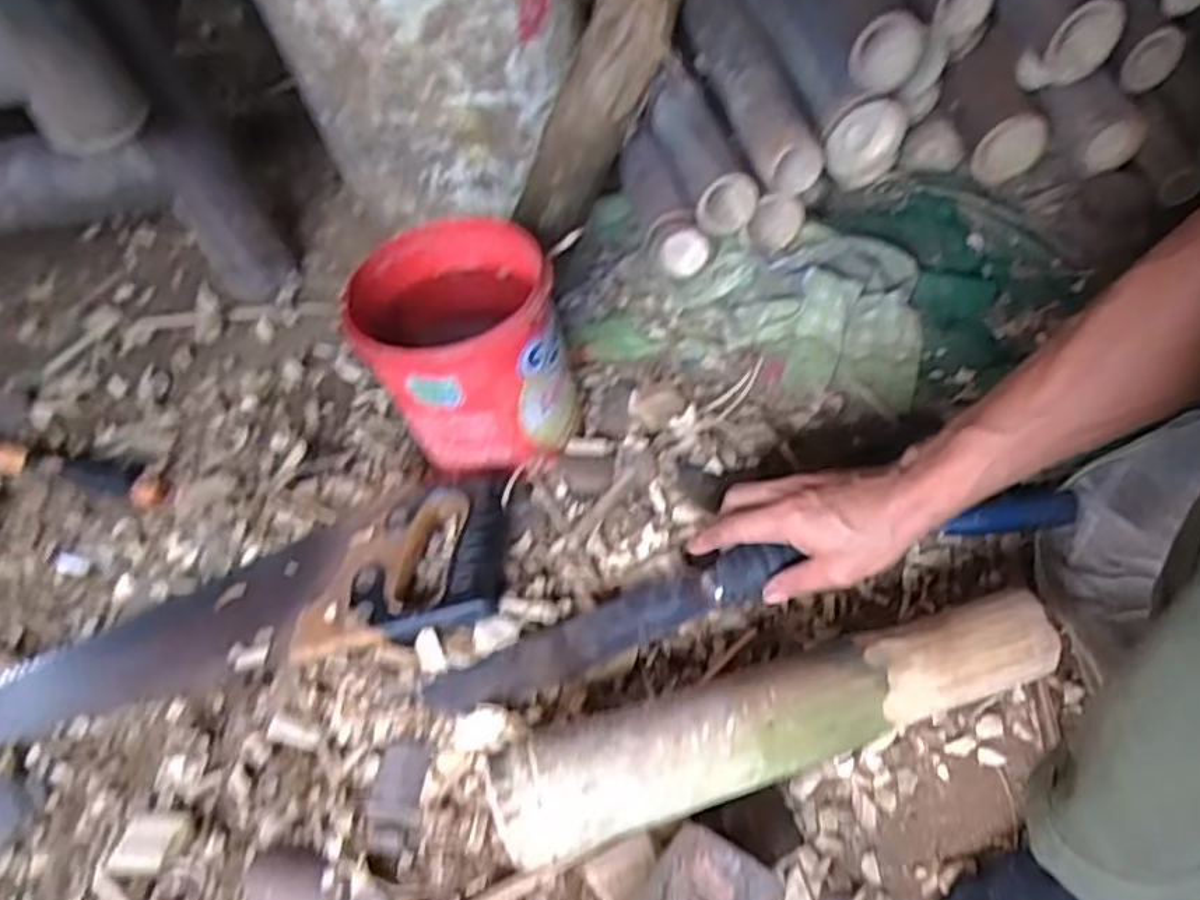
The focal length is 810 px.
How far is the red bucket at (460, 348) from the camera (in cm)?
61.8
